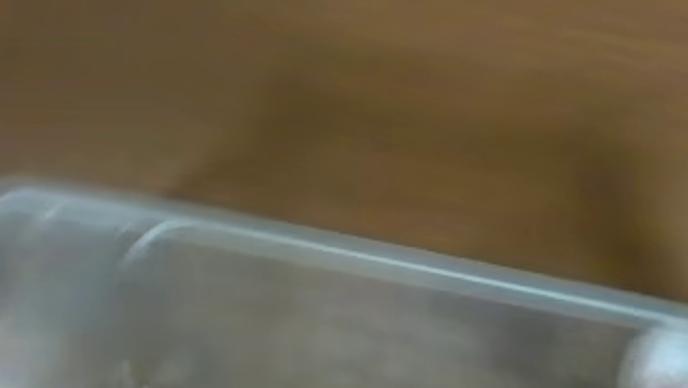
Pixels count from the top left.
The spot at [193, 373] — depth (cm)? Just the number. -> 36.0
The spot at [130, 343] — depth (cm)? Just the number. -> 36.8
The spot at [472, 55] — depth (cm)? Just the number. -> 33.0
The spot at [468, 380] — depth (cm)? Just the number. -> 33.0
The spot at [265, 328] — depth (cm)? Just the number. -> 35.2
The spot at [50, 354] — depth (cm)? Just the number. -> 37.8
